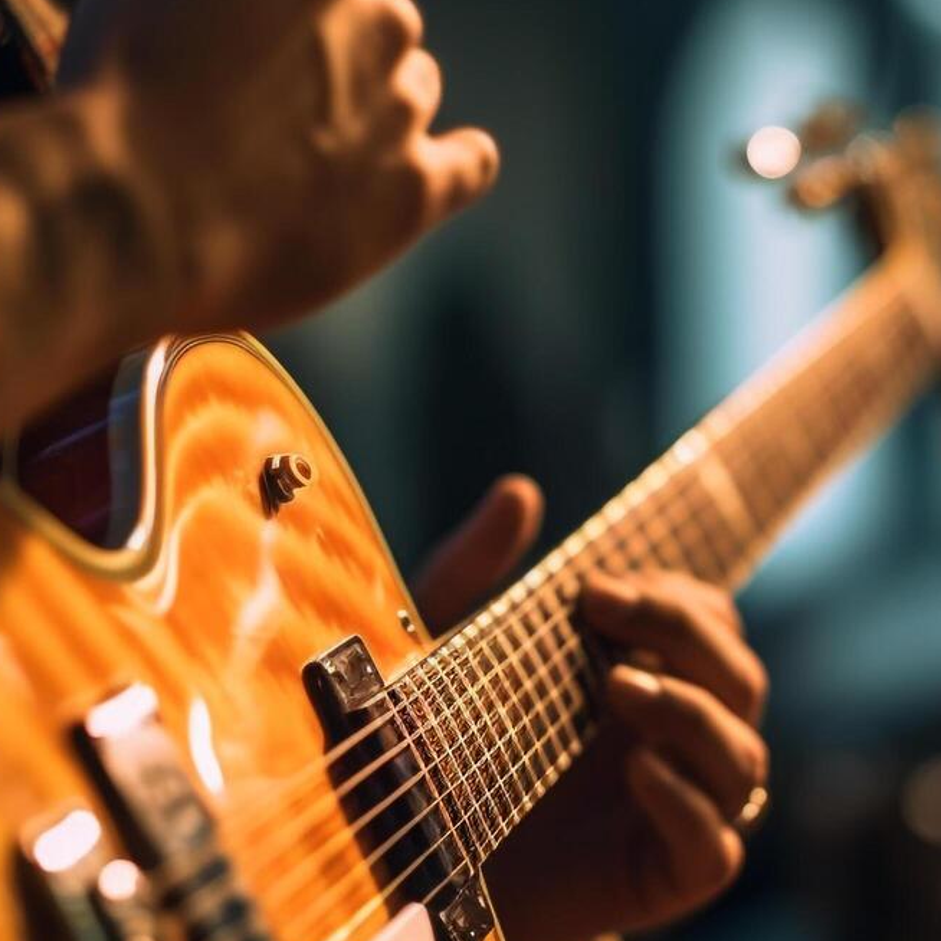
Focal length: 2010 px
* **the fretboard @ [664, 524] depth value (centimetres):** 48.7
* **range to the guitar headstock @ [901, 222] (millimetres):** 685
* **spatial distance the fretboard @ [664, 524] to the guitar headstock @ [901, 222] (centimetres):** 24.2
